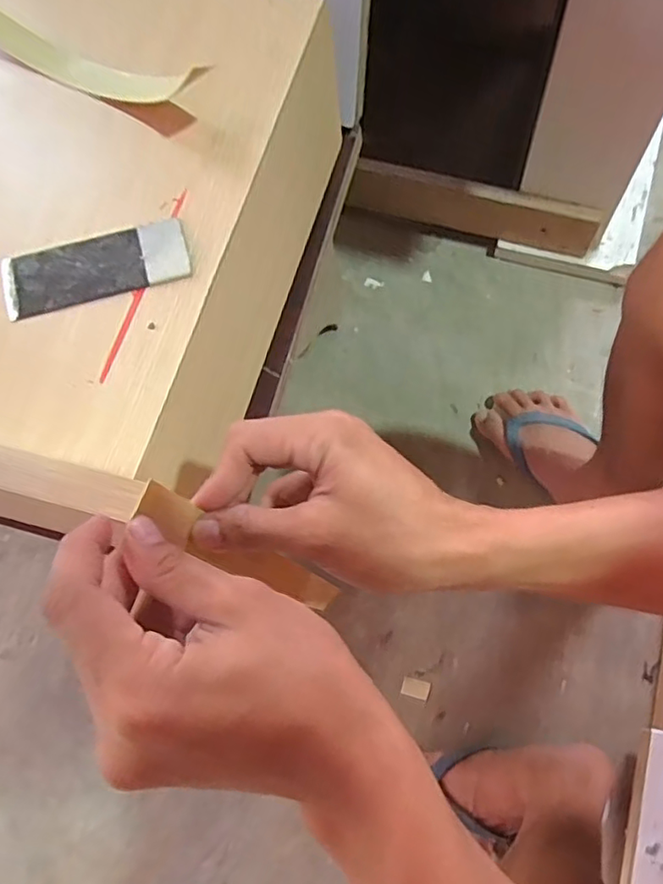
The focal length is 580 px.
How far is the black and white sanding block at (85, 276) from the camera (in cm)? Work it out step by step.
Edge pixels: (2, 293), (189, 246)
Actual span: about 10.7 cm
Span in the image = sqrt((189 - 2)^2 + (293 - 246)^2) = 193 px
Distance from the camera = focal length * actual span / span in the image = 580 * 10.7 / 193 = 32.2 cm
